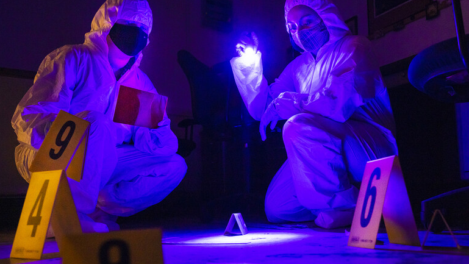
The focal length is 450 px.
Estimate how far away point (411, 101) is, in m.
2.024
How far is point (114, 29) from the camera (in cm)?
182.2
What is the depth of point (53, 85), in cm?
157.0
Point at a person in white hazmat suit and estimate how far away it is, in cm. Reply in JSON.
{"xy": [318, 112], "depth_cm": 169.2}
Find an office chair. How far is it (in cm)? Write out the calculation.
Location: (218, 134)
Edges: (191, 53), (229, 216)
Apparent span = sqrt((229 - 191)^2 + (216 - 53)^2) = 167 px
Physical span ≈ 90.3 cm
Distance from the camera = focal length * physical span / apparent span = 450 * 90.3 / 167 = 243.3 cm
